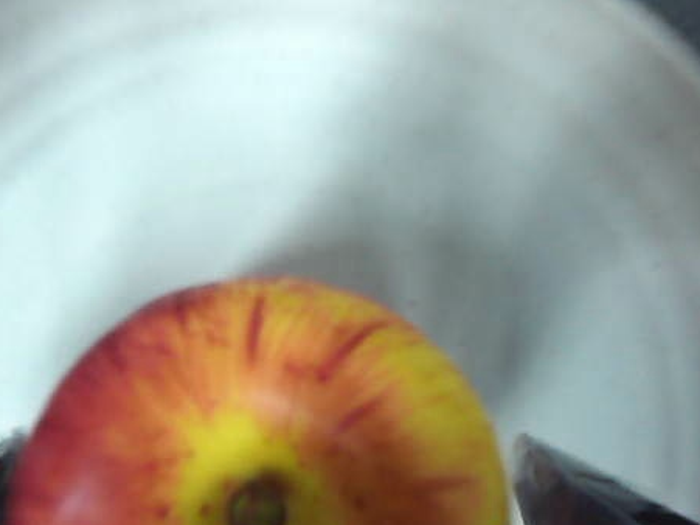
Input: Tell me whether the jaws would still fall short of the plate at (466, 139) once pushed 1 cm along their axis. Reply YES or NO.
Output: YES
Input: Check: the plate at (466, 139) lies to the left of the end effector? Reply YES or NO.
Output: NO
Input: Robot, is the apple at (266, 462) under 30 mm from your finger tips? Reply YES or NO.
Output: NO
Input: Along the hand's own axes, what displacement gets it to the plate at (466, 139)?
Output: 3.8 cm right, 5.6 cm up, 2.7 cm forward
